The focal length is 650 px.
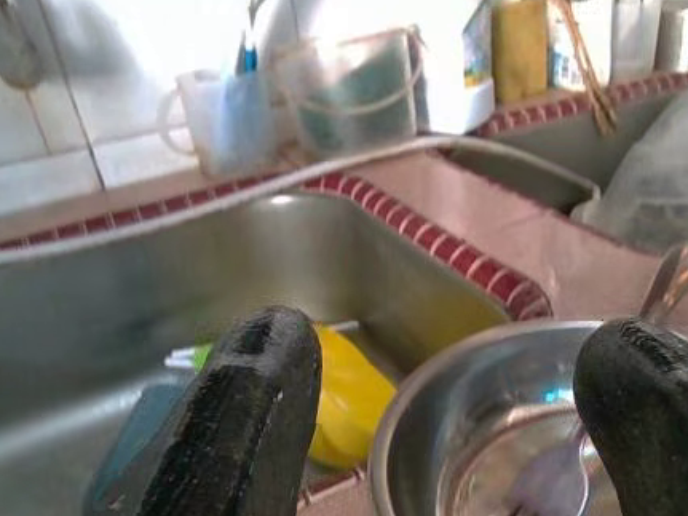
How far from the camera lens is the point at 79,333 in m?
0.505

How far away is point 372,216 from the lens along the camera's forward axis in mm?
465

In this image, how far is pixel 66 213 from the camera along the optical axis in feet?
1.714

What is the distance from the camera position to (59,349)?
502mm

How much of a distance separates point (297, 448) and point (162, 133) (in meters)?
0.517

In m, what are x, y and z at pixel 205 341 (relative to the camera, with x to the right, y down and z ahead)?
(-0.115, 0.070, 0.549)

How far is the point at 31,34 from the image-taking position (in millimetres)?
507

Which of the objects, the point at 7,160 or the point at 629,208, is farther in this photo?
the point at 629,208

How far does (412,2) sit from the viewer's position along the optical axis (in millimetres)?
543

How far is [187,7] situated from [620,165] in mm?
427

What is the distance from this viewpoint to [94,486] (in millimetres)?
407

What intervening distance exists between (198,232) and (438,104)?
231 mm

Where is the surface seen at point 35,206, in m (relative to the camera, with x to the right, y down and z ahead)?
(-0.245, -0.040, 0.542)

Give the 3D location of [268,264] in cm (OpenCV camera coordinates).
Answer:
(-6.1, 0.6, 54.2)

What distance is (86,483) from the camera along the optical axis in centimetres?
47.3

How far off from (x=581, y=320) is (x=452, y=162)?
338 mm

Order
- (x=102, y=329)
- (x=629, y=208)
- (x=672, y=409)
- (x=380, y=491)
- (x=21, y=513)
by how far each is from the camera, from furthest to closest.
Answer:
(x=629, y=208) > (x=102, y=329) > (x=21, y=513) > (x=380, y=491) > (x=672, y=409)

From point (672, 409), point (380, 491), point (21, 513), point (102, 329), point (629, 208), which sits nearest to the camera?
point (672, 409)

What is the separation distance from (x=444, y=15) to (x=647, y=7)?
271 mm

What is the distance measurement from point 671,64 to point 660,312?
0.535m

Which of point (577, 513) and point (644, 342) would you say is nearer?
point (644, 342)

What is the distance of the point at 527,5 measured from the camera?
635 mm

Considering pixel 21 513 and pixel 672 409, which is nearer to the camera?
pixel 672 409
